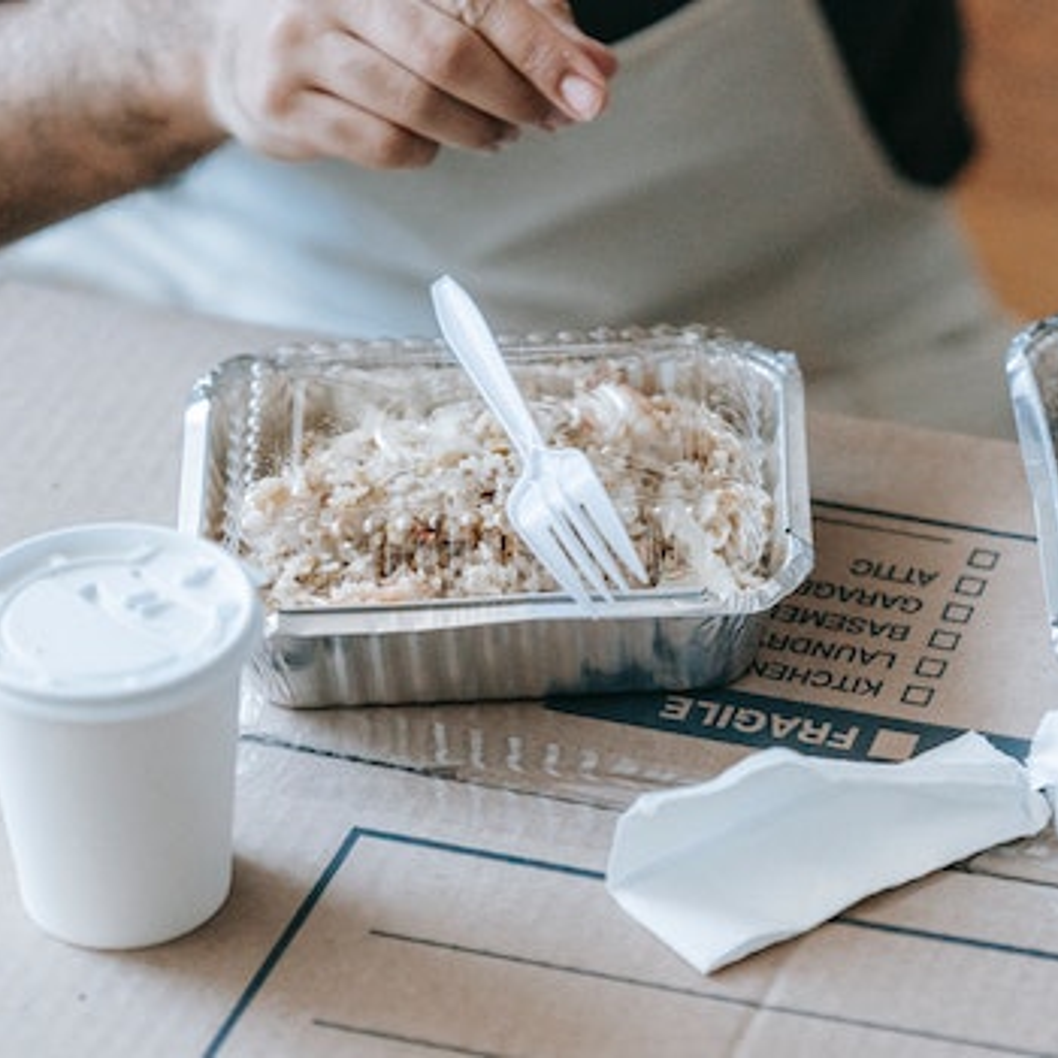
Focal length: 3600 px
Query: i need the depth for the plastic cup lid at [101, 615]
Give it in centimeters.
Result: About 99.2 cm from the camera.
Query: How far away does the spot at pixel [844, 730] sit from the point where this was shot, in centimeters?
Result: It's 113.0 cm away.
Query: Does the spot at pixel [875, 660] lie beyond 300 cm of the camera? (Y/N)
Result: N
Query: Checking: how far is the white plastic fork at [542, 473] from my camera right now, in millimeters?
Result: Its depth is about 1115 mm.
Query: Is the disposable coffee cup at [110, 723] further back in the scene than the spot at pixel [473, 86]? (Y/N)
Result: N
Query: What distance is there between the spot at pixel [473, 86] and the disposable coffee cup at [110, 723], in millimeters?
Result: Roughly 260 mm.
